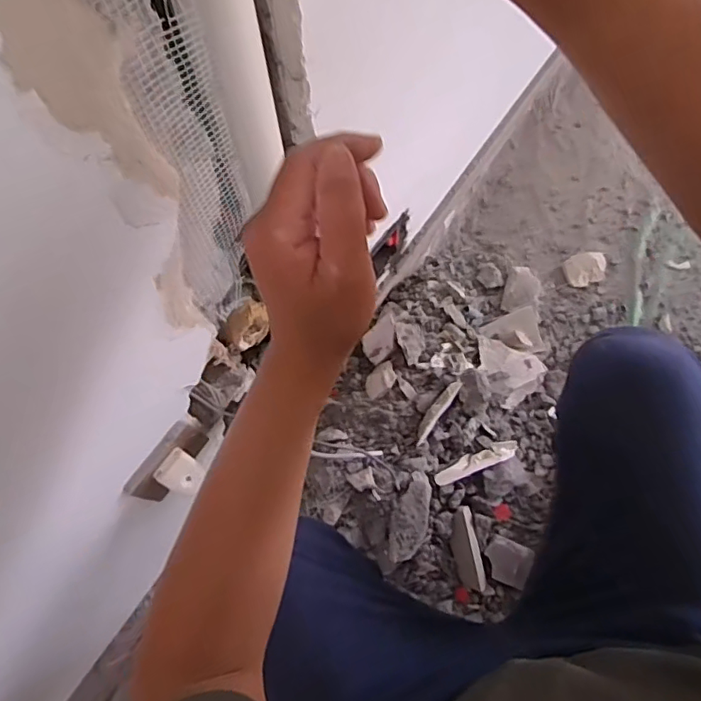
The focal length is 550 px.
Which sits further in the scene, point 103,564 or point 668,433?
point 103,564

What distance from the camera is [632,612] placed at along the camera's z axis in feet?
1.551

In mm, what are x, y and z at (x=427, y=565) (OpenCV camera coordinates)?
(117, 327, 836)

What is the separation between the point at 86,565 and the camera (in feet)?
1.926

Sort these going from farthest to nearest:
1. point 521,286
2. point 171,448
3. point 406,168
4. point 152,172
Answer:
point 521,286 > point 406,168 > point 171,448 > point 152,172

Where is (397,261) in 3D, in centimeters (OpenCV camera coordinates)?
(8.0, -15.0, 92.8)

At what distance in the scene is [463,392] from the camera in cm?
85.1

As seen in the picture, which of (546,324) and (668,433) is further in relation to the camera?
(546,324)

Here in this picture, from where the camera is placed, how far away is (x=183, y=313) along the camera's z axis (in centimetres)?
44.7

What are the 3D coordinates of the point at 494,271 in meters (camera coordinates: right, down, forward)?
(0.261, -0.143, 0.995)

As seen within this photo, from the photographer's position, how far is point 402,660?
1.559 feet

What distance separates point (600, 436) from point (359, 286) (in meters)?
0.323

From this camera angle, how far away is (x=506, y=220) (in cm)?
103.8

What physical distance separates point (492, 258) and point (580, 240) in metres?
0.166

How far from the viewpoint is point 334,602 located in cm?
49.5

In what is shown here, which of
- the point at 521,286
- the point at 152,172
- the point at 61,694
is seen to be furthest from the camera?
the point at 521,286

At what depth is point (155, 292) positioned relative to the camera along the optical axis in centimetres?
39.3

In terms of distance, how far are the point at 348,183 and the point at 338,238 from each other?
0.027 m

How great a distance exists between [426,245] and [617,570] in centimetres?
64.3

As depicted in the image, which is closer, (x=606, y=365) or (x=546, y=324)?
(x=606, y=365)

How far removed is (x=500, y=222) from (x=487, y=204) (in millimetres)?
44

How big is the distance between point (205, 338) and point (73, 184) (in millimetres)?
228

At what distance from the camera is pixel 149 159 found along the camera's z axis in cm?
31.7
